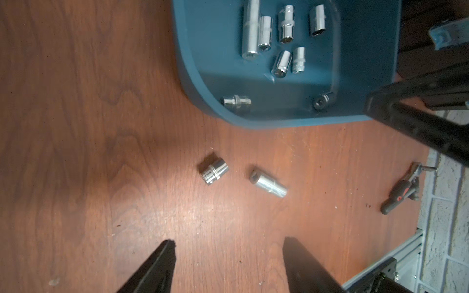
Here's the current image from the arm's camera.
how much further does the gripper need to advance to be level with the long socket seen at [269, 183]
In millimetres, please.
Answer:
Approx. 88 mm.
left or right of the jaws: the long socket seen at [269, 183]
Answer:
Right, no doubt.
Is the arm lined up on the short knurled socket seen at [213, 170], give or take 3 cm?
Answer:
yes
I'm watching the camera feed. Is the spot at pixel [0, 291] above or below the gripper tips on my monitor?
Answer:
In the photo, the spot at pixel [0, 291] is below the gripper tips.
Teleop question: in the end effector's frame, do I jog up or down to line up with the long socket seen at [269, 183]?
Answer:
Go down.
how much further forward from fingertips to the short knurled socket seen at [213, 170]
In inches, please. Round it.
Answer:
About 3 in, forward only.
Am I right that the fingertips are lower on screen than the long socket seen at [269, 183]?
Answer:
Yes.
